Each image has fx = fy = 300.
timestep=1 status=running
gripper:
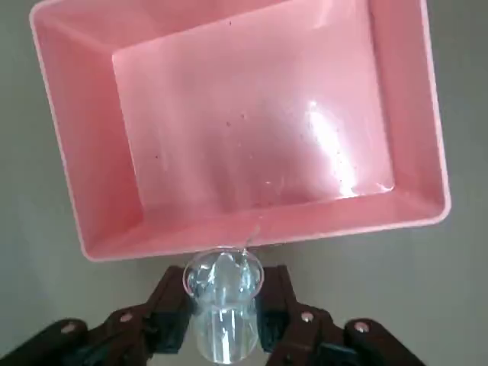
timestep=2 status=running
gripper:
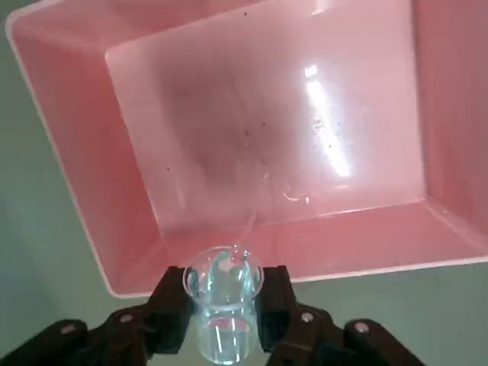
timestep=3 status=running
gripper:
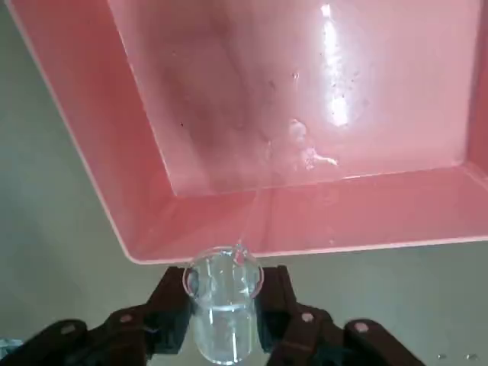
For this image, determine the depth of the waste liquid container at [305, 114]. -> 0.278 m
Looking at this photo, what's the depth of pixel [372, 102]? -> 0.265 m
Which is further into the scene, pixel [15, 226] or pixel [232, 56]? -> pixel [15, 226]
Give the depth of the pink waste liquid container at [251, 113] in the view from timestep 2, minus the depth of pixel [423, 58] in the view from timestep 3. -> 0.055 m
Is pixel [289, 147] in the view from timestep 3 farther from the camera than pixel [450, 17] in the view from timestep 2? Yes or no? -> yes
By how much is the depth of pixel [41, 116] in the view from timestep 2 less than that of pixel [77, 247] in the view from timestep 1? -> 0.178 m
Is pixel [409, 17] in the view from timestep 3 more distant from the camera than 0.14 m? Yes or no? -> yes
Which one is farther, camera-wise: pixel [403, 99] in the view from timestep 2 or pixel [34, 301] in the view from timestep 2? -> pixel [34, 301] in the view from timestep 2
